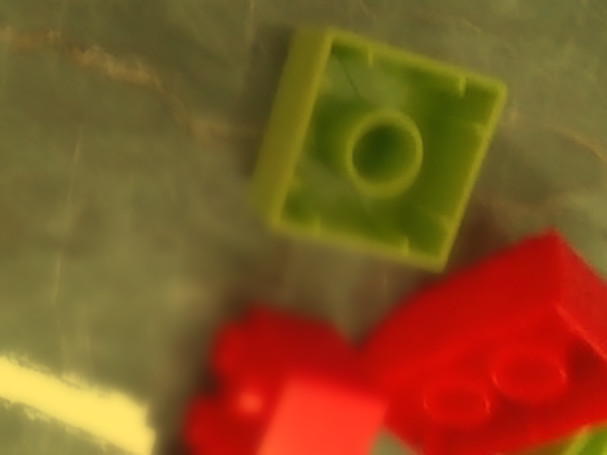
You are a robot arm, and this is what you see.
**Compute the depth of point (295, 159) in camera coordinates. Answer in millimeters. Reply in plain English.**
Roughly 124 millimetres.

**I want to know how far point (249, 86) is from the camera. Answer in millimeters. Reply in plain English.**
142 millimetres, roughly.

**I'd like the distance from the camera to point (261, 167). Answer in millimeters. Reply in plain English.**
Point (261, 167) sits about 139 millimetres away.

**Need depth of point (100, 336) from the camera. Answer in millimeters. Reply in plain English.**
The depth is 146 millimetres.

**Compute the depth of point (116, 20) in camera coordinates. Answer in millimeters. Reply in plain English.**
That's 133 millimetres.

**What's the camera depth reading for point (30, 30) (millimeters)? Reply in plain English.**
Looks like 129 millimetres.

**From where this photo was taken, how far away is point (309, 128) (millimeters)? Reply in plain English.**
It's about 134 millimetres away.

